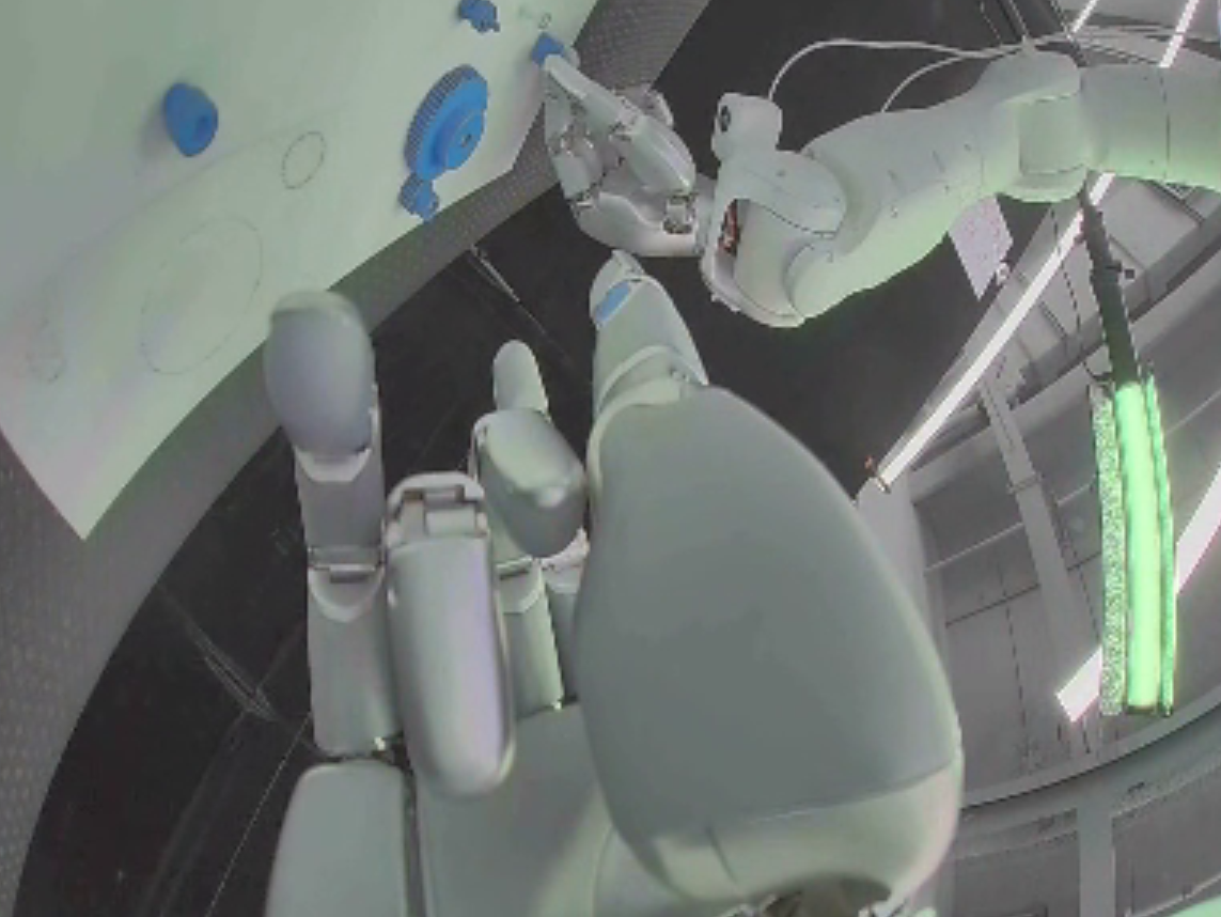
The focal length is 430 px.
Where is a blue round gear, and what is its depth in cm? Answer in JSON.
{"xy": [447, 129], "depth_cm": 20.6}
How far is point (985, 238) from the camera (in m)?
0.97
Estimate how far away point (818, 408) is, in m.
1.17
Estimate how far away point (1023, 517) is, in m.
1.89
